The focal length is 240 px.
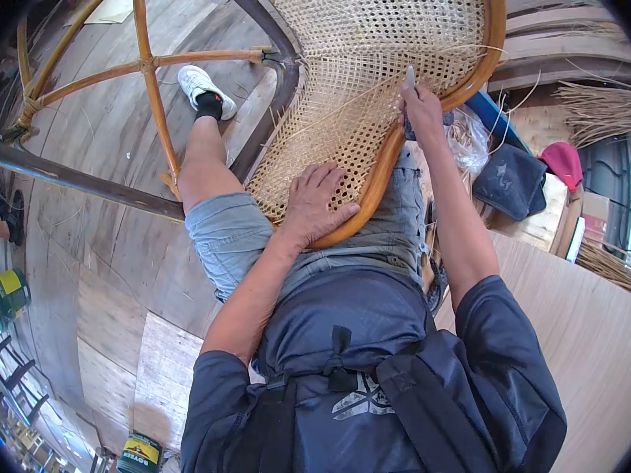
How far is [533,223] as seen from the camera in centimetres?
49.2

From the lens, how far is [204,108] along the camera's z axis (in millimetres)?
593

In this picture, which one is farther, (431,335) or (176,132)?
(176,132)

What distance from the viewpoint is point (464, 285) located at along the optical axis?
0.29 meters

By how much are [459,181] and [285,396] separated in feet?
1.15

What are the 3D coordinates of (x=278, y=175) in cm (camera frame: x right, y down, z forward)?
(-7.5, -12.3, 47.5)

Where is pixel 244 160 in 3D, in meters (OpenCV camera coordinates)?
(-0.155, -0.168, 0.501)

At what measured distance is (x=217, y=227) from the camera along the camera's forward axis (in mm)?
392

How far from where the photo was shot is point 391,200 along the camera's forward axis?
418 millimetres

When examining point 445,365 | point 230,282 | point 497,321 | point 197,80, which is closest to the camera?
point 445,365

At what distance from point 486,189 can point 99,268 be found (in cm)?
136.9

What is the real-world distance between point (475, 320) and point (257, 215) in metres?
0.39

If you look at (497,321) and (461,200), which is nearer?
(497,321)

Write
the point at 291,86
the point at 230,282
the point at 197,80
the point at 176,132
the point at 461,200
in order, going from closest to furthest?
the point at 461,200
the point at 230,282
the point at 291,86
the point at 197,80
the point at 176,132

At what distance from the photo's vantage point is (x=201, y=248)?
0.40m

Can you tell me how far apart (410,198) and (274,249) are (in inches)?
10.43

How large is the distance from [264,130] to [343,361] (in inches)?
18.63

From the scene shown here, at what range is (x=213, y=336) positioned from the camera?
1.004 feet

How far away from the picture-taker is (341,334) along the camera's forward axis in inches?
9.41

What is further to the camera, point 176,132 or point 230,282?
point 176,132

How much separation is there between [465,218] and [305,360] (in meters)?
0.28

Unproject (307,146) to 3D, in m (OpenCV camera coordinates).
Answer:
(-0.015, -0.178, 0.455)

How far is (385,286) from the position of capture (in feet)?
1.01
